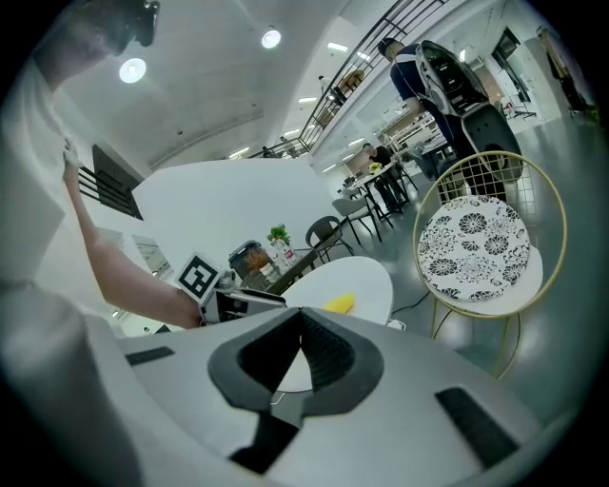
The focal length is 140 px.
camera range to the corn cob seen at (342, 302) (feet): 1.1
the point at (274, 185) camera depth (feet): 10.1
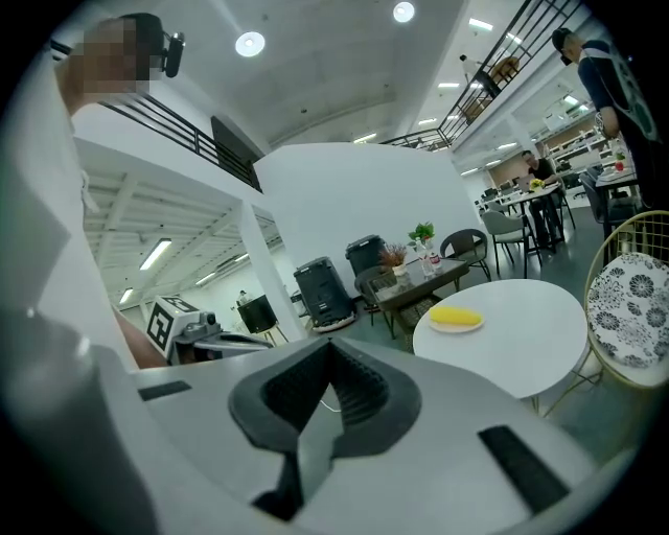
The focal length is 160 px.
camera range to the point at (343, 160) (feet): 9.1
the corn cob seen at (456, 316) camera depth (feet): 1.3
